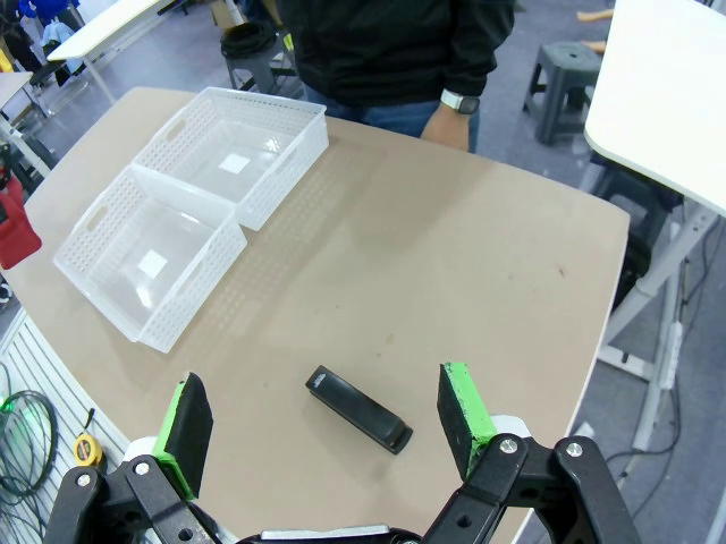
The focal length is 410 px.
* **camera range to the point at (262, 490):** 397 millimetres
* **point-to-point distance the point at (405, 382)–the point at (336, 502):** 149 millimetres
* **the point at (81, 311)/the point at (405, 382) closer to camera:** The point at (405, 382)
* **estimated depth of the point at (503, 61):** 2127 millimetres
* **less depth (the point at (336, 502) vs the point at (515, 160)):** The point at (336, 502)
